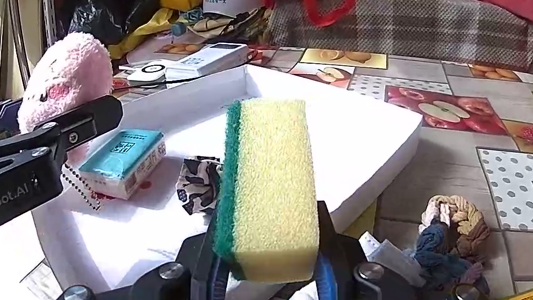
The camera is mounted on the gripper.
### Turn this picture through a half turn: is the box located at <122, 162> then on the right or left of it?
right

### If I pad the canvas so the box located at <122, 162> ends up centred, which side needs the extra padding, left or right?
left

